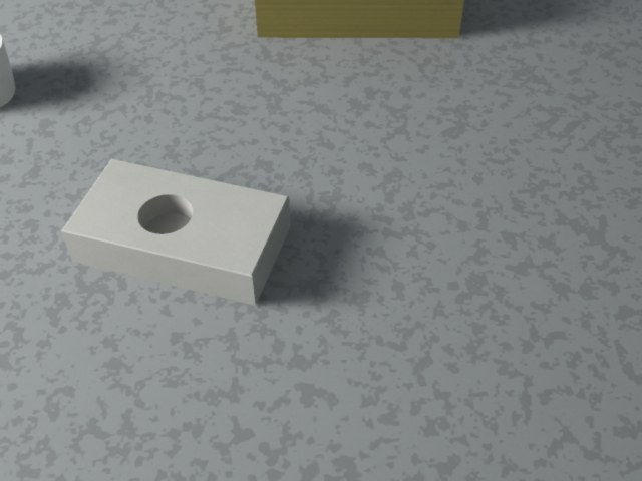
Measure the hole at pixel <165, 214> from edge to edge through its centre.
approximately 0.02 metres
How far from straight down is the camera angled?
approximately 41 degrees
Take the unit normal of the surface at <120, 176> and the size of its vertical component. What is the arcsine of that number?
approximately 90 degrees
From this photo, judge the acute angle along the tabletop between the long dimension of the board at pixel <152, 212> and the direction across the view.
approximately 17 degrees
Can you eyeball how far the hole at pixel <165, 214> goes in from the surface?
approximately 0.01 metres
